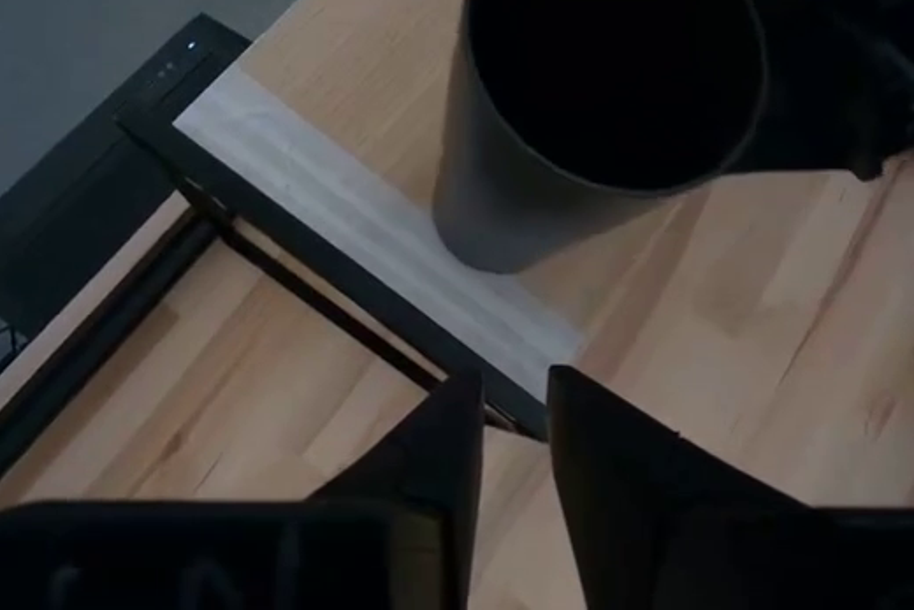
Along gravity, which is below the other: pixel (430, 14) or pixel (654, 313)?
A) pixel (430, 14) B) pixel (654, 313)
B
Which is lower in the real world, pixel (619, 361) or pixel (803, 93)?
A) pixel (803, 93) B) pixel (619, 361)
B
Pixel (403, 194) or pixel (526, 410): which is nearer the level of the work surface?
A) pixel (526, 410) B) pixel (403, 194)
B
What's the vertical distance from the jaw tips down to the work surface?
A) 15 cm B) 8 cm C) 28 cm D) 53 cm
C
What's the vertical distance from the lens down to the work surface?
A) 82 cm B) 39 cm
B
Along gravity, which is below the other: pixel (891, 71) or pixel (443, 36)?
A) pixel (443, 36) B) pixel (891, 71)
A
